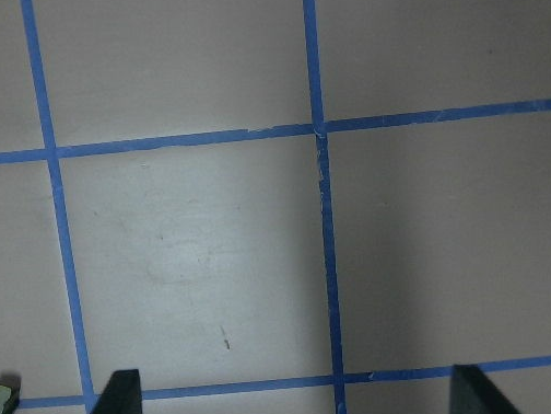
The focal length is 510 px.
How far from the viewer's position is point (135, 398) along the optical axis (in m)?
0.138

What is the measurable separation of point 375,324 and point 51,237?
1.019 feet

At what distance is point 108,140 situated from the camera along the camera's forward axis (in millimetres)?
443

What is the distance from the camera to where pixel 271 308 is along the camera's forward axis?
0.476 m

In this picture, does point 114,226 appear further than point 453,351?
No

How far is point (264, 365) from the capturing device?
0.486 m

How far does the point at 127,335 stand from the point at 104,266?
0.070 m

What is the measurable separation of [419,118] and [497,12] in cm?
10.8

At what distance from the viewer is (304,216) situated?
46.1 cm

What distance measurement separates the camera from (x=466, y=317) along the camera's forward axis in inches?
18.99

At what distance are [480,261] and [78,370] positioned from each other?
39.1cm

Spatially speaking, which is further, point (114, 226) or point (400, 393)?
point (400, 393)

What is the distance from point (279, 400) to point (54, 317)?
22.9 cm

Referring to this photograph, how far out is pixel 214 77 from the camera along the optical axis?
17.15 inches

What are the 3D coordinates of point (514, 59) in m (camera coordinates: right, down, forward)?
(0.204, -0.126, 0.440)

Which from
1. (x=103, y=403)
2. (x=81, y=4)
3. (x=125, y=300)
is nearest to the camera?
(x=103, y=403)

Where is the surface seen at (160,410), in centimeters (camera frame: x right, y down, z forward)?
(-11.2, 19.7, 49.2)

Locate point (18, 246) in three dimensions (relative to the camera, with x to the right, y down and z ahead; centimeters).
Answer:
(-23.7, 3.7, 45.9)

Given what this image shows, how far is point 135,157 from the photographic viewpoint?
44.6 cm

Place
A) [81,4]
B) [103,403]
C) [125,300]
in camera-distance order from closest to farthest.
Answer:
[103,403], [81,4], [125,300]

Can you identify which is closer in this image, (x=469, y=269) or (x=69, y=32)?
(x=69, y=32)

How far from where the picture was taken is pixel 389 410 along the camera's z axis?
1.634ft

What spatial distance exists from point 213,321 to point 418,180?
228 mm
